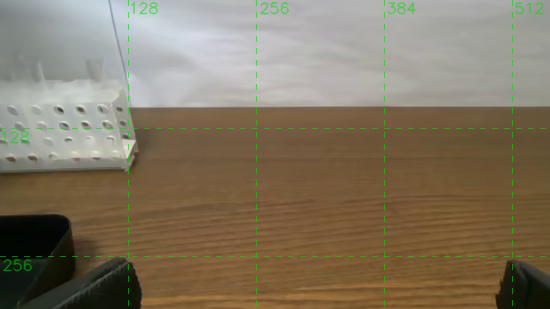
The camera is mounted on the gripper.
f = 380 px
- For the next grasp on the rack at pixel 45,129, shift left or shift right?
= left
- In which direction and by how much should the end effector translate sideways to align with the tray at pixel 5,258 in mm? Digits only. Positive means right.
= -272
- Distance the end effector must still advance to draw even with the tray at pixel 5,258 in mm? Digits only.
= 166
